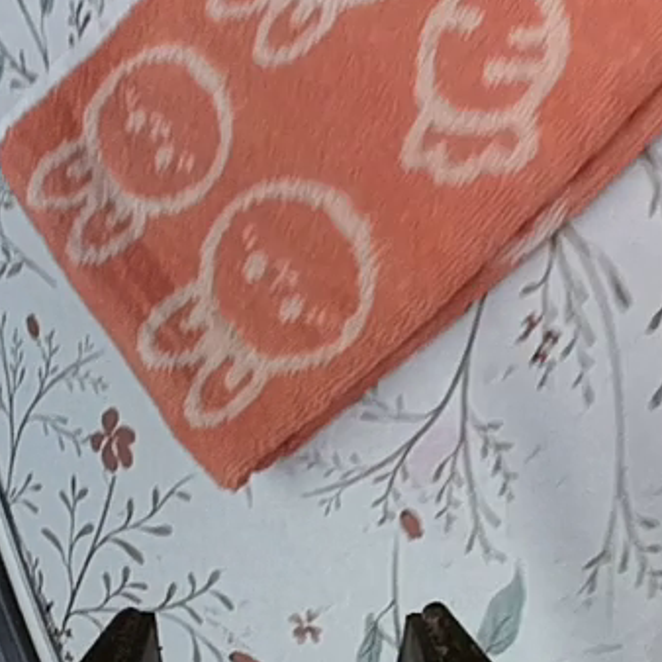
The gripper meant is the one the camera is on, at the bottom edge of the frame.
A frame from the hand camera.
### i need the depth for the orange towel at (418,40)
5.9 inches

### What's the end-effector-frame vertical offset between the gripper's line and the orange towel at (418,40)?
up: 3.1 inches

